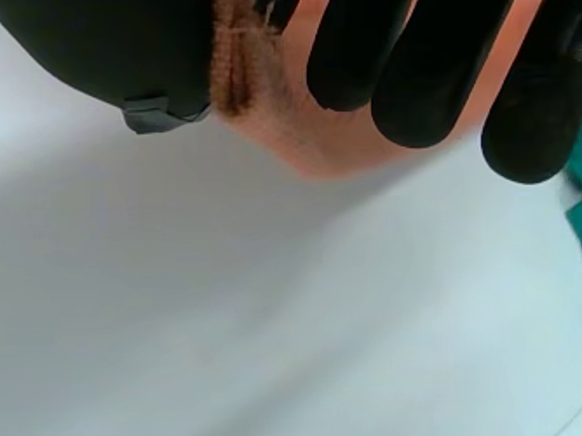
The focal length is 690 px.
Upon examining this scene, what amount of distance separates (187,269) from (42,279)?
0.166 feet

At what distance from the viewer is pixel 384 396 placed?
0.941 feet

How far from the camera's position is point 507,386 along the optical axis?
31.7cm

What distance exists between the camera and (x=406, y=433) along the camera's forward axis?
0.29 metres

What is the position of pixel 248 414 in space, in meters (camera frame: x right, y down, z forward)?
(-0.015, 0.072, 0.260)

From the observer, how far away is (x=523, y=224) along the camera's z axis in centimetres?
34.0

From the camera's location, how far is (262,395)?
0.865 feet

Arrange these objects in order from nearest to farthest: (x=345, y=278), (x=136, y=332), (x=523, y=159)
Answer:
(x=523, y=159) → (x=136, y=332) → (x=345, y=278)

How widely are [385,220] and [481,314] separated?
0.07 m

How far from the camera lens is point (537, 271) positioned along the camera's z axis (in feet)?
1.11

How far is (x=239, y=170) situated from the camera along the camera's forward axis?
275 millimetres

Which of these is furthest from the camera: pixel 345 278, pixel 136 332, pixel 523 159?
pixel 345 278

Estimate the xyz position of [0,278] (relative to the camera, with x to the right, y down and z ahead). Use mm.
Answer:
(-95, 19, 230)

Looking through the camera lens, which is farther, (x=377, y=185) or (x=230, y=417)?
(x=377, y=185)

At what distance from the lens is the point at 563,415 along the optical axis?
0.33m

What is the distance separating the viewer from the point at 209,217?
10.47 inches

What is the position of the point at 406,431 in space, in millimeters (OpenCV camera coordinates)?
(48, 87, 289)

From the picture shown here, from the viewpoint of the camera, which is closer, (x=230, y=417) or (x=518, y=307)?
(x=230, y=417)

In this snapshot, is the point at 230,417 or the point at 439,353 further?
the point at 439,353

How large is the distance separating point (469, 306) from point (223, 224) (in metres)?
0.12

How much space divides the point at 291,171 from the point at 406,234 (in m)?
0.06

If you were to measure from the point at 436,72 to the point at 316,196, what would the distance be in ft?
0.54

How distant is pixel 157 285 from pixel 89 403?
4.5 cm
